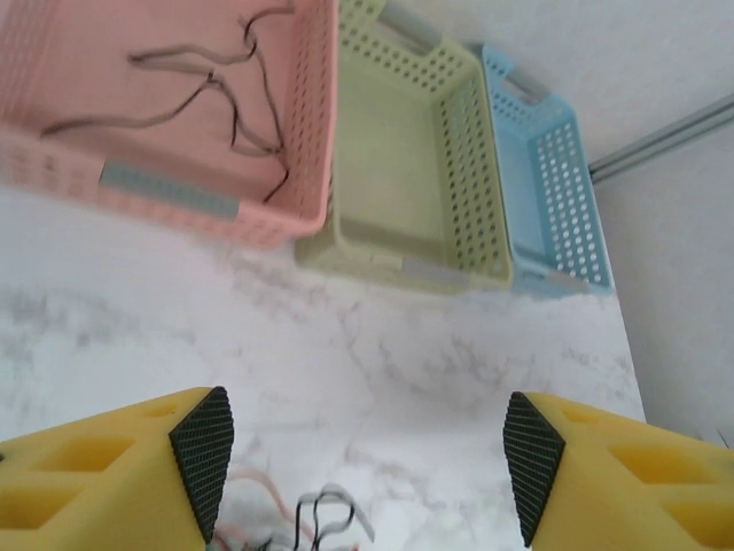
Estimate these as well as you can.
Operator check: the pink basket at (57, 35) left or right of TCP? Left
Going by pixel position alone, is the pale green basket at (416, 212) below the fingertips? No
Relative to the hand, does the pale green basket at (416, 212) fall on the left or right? Right
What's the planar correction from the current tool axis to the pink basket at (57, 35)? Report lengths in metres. Left 0.237 m, up 0.067 m
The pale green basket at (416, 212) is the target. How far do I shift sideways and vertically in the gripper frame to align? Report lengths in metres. Right 0.050 m, down 0.115 m
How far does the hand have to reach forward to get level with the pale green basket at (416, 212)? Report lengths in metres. ~0.412 m
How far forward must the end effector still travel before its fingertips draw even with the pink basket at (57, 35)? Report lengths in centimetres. ~30.4 cm
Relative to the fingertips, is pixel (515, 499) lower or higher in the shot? Lower
